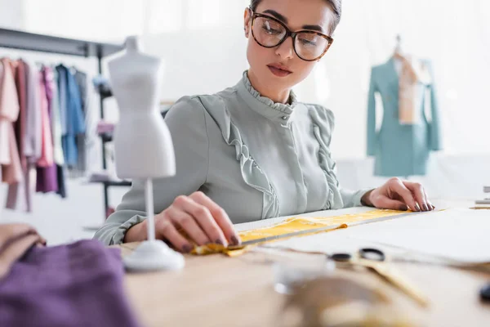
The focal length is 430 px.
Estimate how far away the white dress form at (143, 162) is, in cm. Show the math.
Opposite edges: (134, 36), (155, 271)
Physical size across the view ≈ 28.1 cm
Apparent size = √((155 - 134)² + (271 - 36)²) = 236 px
Depth = focal length × physical size / apparent size = 430 × 28.1 / 236 = 51.2 cm
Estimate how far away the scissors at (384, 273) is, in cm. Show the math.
Opposite edges: (329, 254), (427, 304)
Physical size across the view ≈ 13.1 cm
Apparent size = √((427 - 329)² + (304 - 254)²) = 110 px
Depth = focal length × physical size / apparent size = 430 × 13.1 / 110 = 51.2 cm
